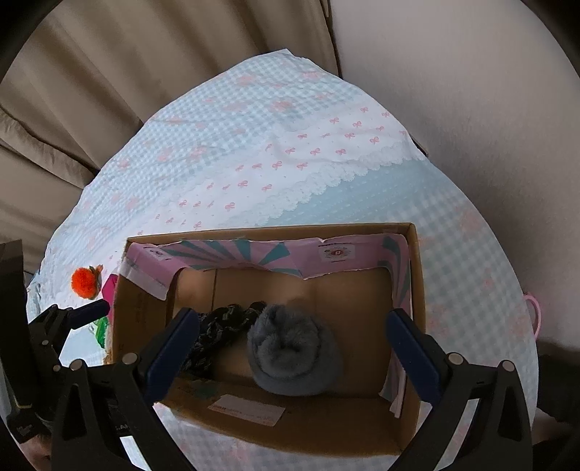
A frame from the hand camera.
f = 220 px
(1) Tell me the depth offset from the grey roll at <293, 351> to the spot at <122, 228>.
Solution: by 24.0cm
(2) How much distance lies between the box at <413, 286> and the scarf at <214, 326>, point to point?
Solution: Around 20.4cm.
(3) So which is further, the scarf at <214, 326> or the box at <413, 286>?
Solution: The scarf is more distant.
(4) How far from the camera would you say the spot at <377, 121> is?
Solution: Depth: 29.6cm.
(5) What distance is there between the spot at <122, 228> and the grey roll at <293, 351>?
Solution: I get 46.0cm.
